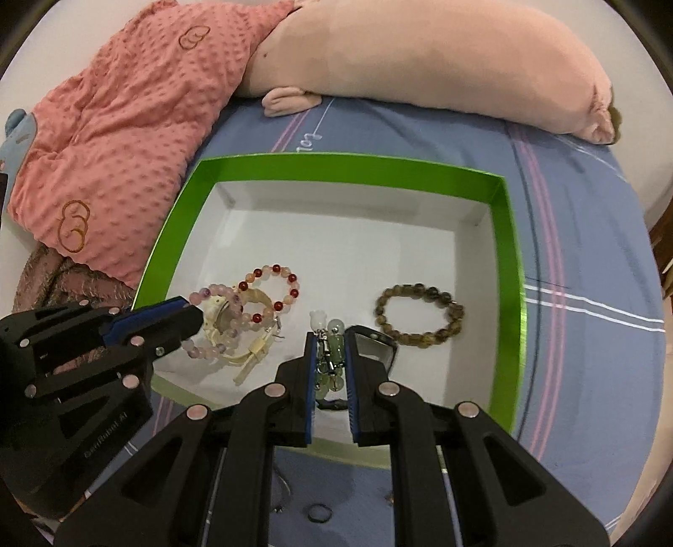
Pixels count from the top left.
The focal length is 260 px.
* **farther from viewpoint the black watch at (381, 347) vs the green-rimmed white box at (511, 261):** black watch
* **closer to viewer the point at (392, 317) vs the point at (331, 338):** point at (331, 338)
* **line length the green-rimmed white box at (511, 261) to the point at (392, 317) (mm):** 103
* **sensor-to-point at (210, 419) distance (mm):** 63
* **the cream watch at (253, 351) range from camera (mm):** 180
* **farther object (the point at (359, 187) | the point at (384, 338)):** point at (359, 187)
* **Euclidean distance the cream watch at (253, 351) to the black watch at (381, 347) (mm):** 95
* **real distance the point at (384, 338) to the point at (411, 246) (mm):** 95
